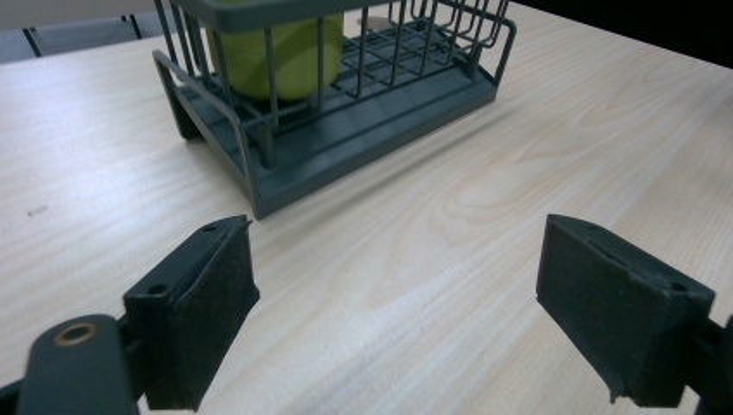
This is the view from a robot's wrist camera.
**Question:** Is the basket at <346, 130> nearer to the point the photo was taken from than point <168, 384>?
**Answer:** nope

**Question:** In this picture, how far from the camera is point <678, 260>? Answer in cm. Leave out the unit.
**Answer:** 20.4

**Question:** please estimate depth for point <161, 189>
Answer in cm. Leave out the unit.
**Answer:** 21.0

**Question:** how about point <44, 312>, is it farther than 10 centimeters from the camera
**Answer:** yep

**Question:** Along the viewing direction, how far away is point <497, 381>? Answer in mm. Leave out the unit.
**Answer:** 149

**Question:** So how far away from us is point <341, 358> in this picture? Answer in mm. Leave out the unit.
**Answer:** 150

